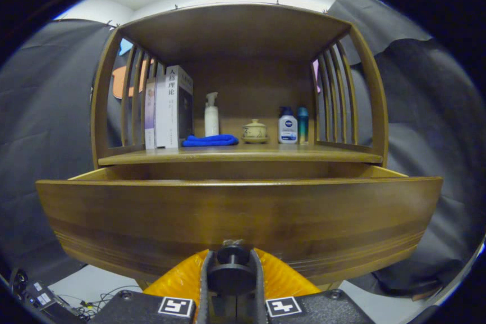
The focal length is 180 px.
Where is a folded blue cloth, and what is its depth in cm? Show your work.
Location: (210, 140)
Edge pixels: (182, 141), (238, 139)
Apparent size = √((238 − 182)² + (141 − 139)²) = 56 px
Physical size ≈ 14.6 cm
Depth = focal length × physical size ÷ apparent size = 180 × 14.6 ÷ 56 = 46.9 cm
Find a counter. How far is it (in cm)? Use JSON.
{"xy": [235, 154], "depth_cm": 26.2}
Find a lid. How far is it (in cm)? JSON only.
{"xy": [255, 123], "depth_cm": 52.3}
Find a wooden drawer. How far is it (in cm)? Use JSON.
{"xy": [238, 219], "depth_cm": 13.7}
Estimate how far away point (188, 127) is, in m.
0.528
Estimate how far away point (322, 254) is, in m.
0.145
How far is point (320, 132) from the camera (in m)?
0.533
